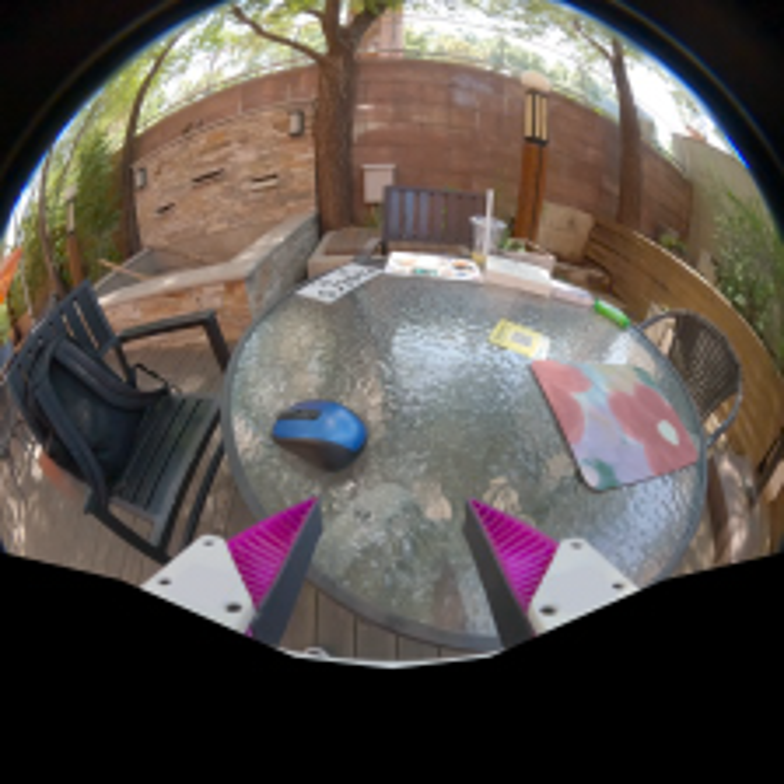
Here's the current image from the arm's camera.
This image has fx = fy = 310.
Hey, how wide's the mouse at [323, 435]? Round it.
Approximately 2 inches.
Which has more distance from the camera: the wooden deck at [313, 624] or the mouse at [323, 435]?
The wooden deck.
